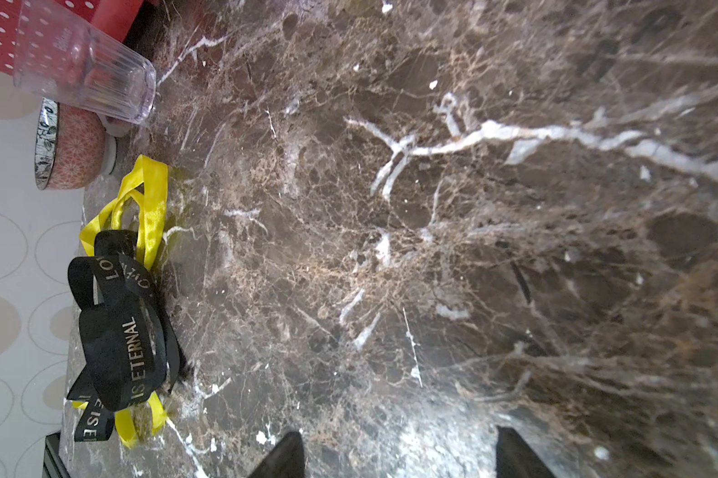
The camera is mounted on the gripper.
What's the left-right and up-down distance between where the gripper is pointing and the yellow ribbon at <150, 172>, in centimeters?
left: 23.7 cm; up: 3.7 cm
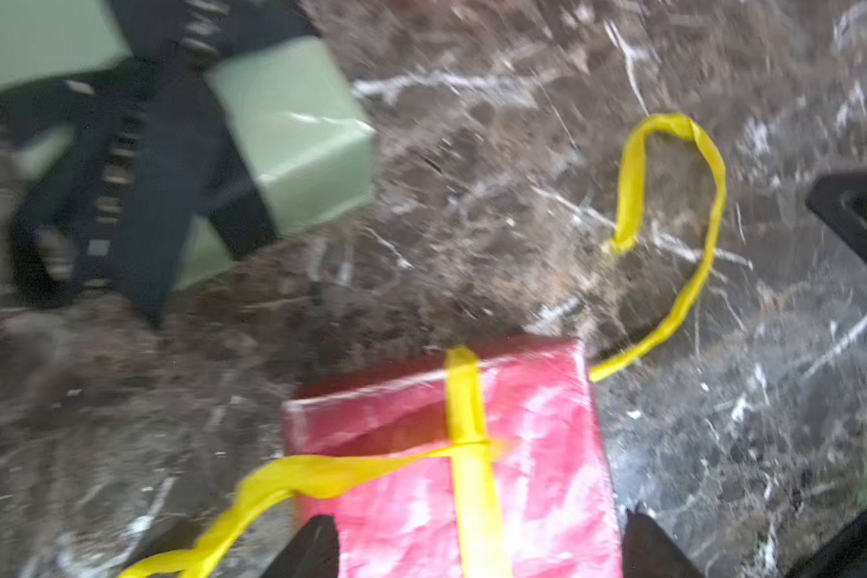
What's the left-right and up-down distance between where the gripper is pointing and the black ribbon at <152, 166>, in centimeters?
left: 12.1 cm; up: 5.6 cm
